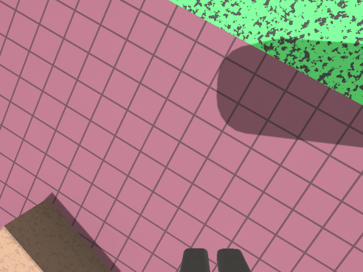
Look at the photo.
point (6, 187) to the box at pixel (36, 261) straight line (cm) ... 7.0
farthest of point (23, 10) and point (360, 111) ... point (23, 10)
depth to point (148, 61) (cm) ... 24.6
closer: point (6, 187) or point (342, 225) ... point (342, 225)
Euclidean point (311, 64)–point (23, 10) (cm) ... 16.7
